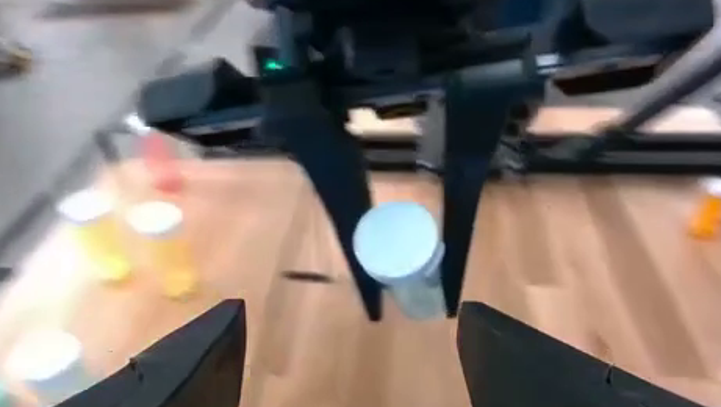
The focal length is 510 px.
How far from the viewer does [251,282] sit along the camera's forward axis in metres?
0.334

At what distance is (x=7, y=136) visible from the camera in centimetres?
257.1

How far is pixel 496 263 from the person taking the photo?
549 millimetres

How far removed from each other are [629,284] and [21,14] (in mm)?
5022

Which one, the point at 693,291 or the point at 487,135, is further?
the point at 693,291

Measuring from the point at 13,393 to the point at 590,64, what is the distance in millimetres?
327

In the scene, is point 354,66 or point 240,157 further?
point 240,157

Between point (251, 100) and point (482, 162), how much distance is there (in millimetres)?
86

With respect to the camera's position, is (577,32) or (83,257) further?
(83,257)

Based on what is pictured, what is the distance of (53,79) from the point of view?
3155 millimetres

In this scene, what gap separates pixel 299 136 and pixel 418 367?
1.054 ft

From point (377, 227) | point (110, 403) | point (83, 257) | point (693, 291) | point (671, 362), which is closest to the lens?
point (110, 403)

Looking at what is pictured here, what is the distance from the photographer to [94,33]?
377.3cm

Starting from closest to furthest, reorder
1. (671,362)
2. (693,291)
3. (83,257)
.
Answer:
(83,257) < (671,362) < (693,291)

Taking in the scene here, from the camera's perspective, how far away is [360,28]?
17.4 centimetres

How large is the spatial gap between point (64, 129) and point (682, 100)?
9.217ft

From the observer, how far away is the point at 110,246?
0.324 m

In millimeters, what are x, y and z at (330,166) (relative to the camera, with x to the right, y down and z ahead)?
(-11, -13, 185)

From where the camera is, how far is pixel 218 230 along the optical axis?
37.8 centimetres

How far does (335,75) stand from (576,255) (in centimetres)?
45.1

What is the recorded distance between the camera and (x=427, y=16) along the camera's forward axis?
173mm

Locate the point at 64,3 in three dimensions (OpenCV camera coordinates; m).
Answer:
(-2.607, -1.760, 4.338)

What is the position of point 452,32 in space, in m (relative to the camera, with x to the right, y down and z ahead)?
(0.030, -0.057, 0.175)
